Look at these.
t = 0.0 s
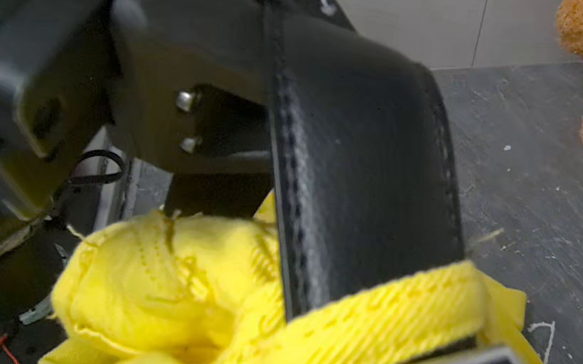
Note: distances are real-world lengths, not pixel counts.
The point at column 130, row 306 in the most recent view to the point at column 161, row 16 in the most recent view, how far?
3 inches
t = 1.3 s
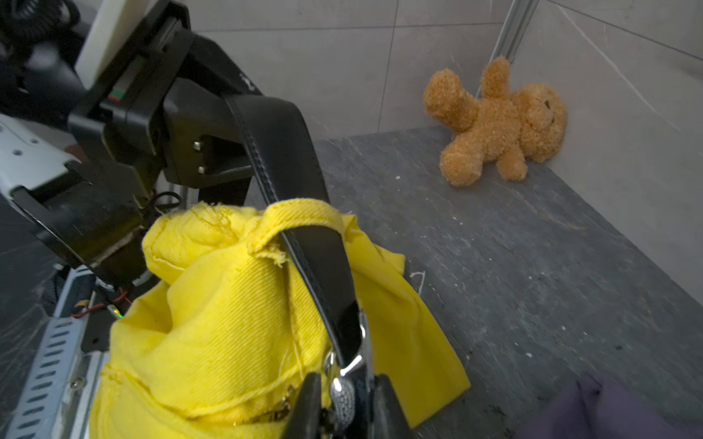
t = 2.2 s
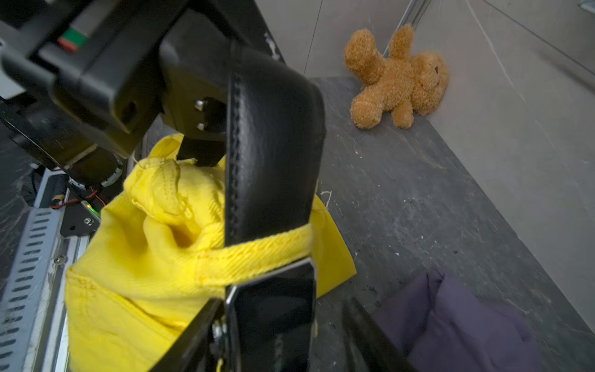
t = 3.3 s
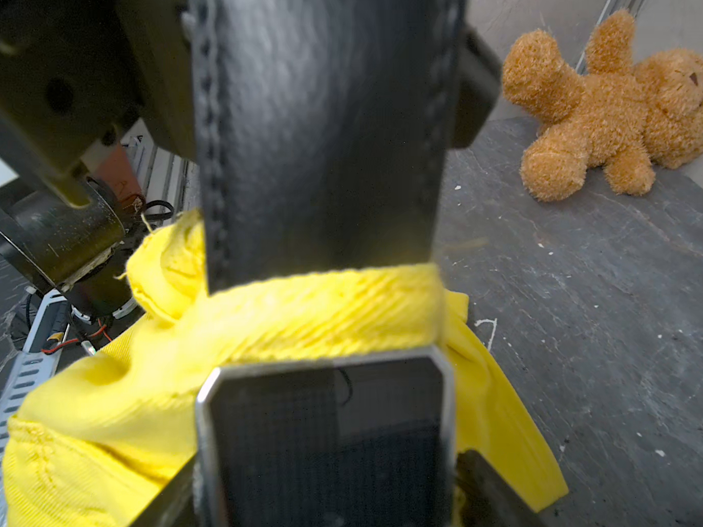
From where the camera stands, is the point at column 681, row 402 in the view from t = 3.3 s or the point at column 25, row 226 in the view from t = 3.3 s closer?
the point at column 25, row 226 in the view from t = 3.3 s
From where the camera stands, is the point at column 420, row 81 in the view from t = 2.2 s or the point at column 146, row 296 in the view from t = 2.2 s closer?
the point at column 146, row 296 in the view from t = 2.2 s
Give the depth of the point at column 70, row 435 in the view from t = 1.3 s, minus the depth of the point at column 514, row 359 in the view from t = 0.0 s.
8 inches
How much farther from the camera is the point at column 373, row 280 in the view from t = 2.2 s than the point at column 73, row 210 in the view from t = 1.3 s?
3 inches
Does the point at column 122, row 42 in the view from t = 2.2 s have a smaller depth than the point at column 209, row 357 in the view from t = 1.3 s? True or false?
true
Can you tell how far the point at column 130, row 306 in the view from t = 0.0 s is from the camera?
5 inches
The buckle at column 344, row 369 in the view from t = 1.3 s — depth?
3 inches
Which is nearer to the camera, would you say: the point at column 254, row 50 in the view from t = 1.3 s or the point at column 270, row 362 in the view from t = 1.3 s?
the point at column 270, row 362 in the view from t = 1.3 s
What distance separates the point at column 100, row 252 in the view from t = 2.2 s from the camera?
5 inches
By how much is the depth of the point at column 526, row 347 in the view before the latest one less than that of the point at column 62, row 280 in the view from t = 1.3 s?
2 inches
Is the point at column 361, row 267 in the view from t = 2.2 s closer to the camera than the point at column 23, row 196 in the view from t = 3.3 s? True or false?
false
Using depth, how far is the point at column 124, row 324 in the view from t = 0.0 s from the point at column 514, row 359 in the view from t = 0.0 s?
4 inches
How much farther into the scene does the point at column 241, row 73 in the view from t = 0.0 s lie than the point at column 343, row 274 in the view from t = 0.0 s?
1 inch
